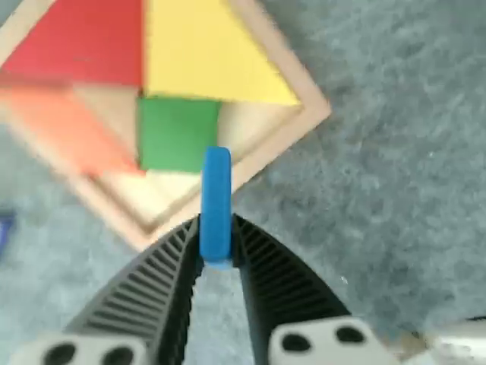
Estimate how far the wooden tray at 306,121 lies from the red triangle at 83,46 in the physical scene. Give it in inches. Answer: 4.1 inches
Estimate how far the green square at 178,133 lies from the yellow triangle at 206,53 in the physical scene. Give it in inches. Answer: 1.5 inches
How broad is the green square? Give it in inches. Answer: 1.5 inches
